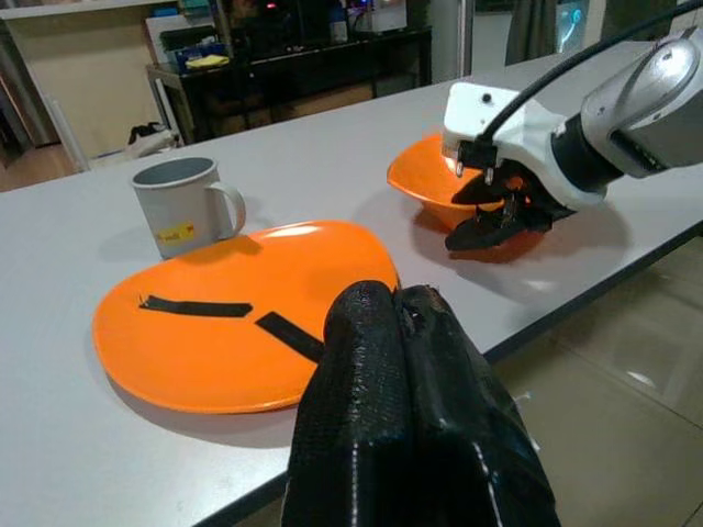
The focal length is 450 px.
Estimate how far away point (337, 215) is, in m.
0.48
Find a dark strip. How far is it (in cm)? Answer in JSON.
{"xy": [235, 310], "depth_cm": 34.7}
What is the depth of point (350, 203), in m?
0.50
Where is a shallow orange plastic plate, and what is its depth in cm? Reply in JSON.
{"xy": [189, 362], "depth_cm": 29.8}
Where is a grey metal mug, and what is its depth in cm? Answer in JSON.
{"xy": [181, 192], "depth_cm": 38.7}
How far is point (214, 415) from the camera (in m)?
0.27
